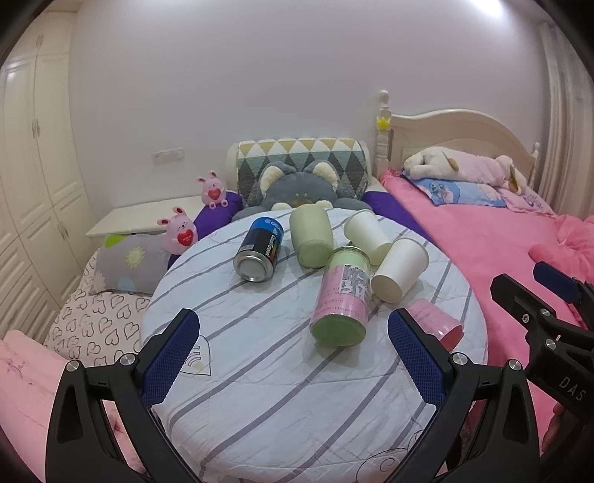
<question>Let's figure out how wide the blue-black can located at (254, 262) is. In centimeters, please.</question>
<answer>I'd say 6.0 cm.</answer>
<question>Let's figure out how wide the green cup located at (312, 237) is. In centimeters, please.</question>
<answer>I'd say 7.0 cm.</answer>
